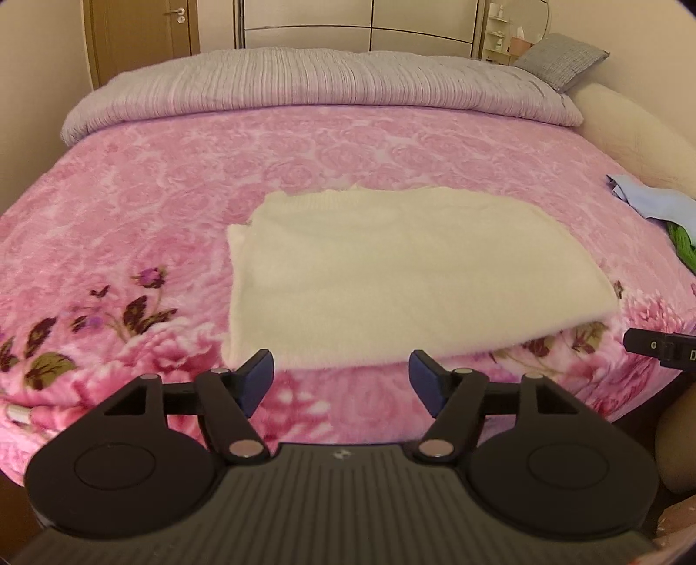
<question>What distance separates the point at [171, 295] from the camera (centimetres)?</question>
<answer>Somewhere near 32.5 cm.</answer>
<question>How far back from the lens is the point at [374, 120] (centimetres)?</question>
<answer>The point at [374, 120] sits about 79.3 cm away.</answer>
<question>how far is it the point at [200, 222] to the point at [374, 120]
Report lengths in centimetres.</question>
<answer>I get 57.5 cm.</answer>
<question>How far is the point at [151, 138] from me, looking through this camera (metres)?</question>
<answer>That's 0.713 m.</answer>
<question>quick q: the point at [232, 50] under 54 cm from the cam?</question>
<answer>no</answer>
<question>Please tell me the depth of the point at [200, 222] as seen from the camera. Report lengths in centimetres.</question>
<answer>About 43.7 cm from the camera.</answer>
